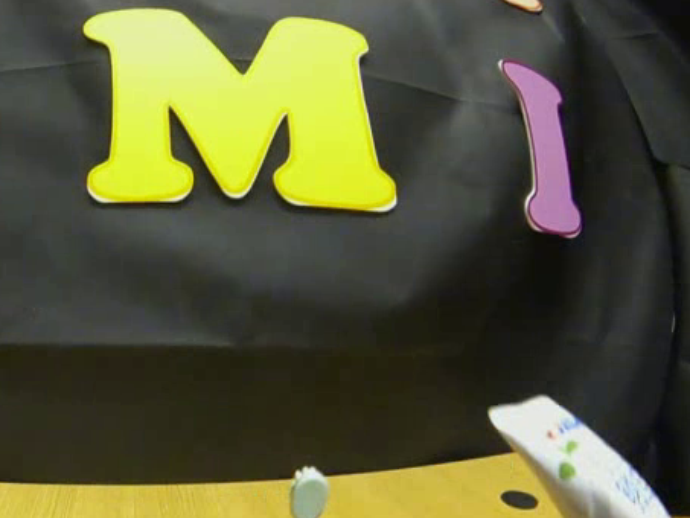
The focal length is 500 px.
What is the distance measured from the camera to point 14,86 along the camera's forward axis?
1.398 feet

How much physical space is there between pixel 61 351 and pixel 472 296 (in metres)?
0.48

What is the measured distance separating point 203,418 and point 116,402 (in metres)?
0.09

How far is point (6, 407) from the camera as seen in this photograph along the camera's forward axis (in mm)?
355

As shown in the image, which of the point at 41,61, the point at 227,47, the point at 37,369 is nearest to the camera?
the point at 37,369

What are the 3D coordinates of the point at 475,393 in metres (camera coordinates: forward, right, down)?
(0.617, 0.186, 0.178)

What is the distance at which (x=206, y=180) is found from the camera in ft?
1.59

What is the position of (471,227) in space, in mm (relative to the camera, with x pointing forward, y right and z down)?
(621, 168, -52)

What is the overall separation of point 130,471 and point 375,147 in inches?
19.47

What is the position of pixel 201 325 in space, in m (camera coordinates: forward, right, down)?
(0.450, -0.138, 0.073)

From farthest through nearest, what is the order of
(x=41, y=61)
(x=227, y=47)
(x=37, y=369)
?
(x=227, y=47) → (x=41, y=61) → (x=37, y=369)

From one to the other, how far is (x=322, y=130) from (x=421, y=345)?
0.29 meters

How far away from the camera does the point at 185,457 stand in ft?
1.42

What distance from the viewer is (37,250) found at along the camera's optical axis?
39.8 cm

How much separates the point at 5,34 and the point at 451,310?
63.6 cm

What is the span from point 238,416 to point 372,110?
433 mm

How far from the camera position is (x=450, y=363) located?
0.59 m

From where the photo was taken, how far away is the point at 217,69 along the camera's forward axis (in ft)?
1.69

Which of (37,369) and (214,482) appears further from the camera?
(214,482)

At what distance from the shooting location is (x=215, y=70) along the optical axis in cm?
51.4

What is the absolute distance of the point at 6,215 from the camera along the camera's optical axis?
39.2cm

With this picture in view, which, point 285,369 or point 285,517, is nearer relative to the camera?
point 285,517

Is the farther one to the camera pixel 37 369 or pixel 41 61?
pixel 41 61
